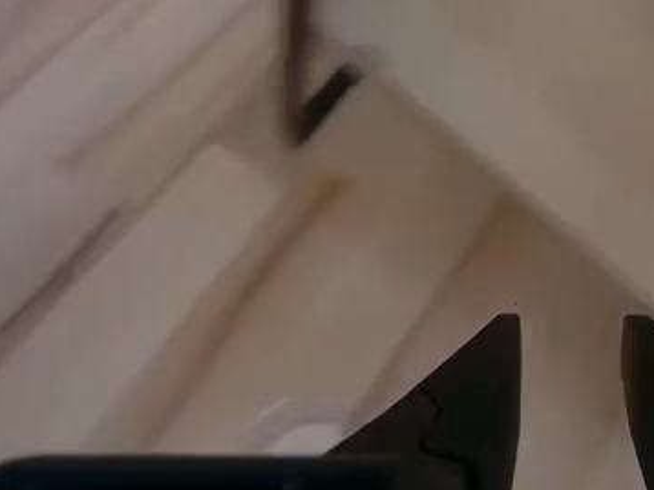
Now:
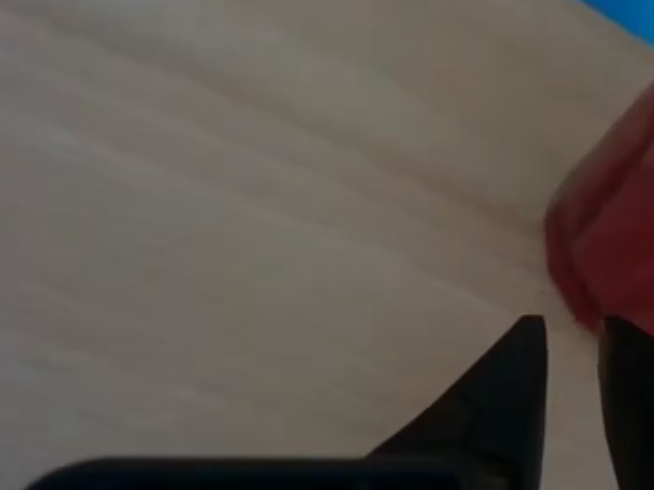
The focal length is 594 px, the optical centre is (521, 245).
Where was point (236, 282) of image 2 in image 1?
out of view
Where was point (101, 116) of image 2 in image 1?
out of view
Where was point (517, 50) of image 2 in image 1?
out of view
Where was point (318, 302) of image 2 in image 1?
out of view
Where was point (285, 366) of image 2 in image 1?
out of view
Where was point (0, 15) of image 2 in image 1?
out of view
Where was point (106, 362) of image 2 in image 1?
out of view
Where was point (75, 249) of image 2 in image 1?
out of view
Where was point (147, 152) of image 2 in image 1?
out of view
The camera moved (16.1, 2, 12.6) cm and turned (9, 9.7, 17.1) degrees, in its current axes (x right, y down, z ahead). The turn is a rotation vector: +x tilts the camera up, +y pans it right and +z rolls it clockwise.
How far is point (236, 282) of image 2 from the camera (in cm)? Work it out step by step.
Same point in image 1: out of view, so can't triangulate
Estimated depth ≈ 14.3 cm
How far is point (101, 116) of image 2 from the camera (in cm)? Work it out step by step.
Same point in image 1: out of view, so can't triangulate
Estimated depth ≈ 14.0 cm
